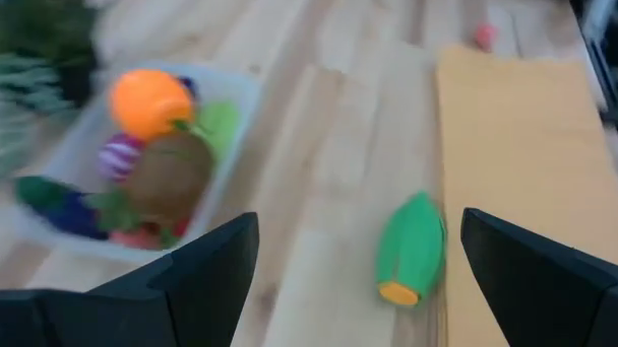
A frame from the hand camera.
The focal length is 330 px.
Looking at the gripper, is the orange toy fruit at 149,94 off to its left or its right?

Hmm, left.

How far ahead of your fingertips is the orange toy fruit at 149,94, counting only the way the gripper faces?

Around 0.13 metres to go.

